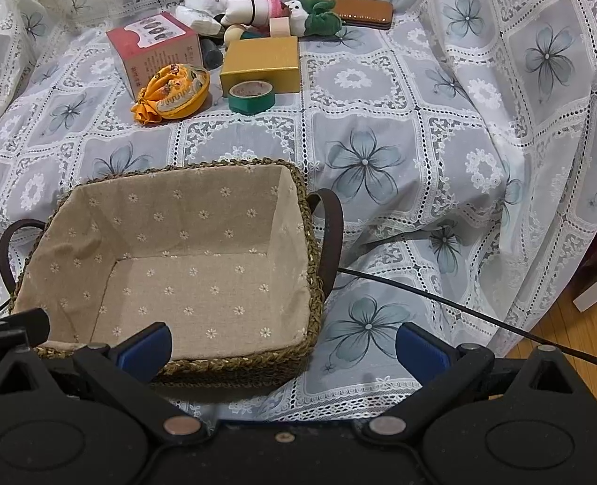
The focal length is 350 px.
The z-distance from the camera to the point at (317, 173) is 32 centimeters.
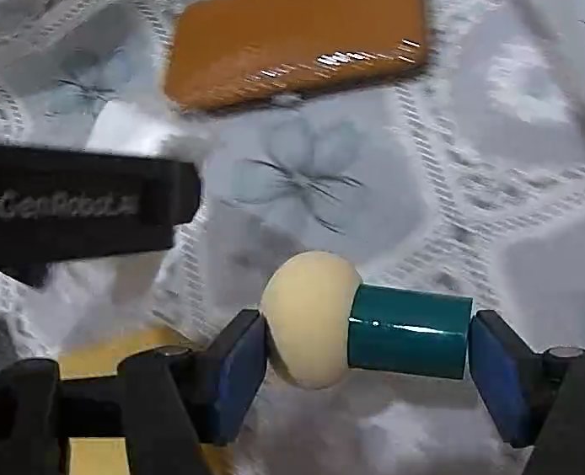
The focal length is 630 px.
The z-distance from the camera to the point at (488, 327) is 13 centimeters.
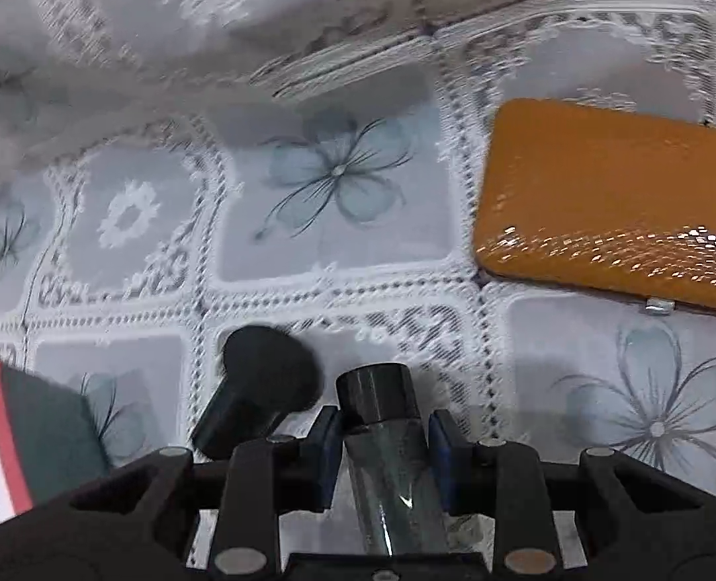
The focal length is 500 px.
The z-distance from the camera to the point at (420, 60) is 18 centimeters.
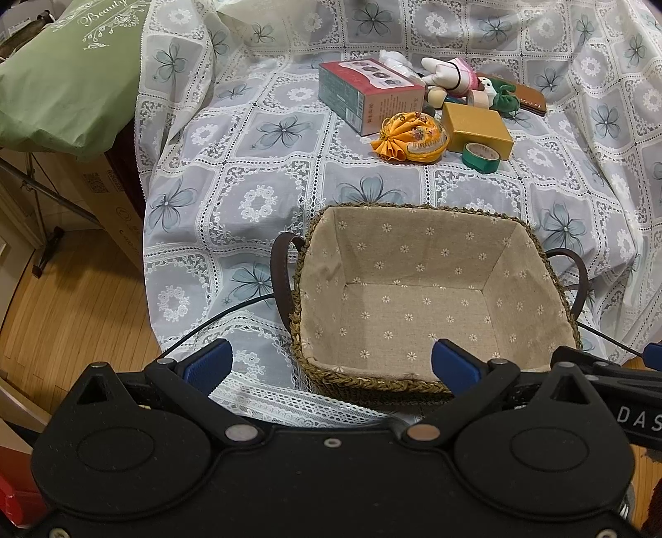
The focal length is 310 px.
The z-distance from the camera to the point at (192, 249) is 34 centimeters.
